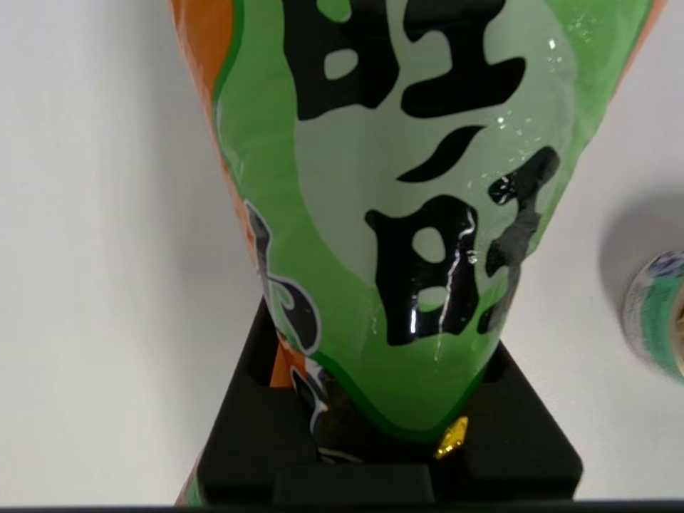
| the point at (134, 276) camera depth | 8.1 inches |
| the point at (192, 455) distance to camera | 8.2 inches |
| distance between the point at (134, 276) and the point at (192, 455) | 3.4 inches |
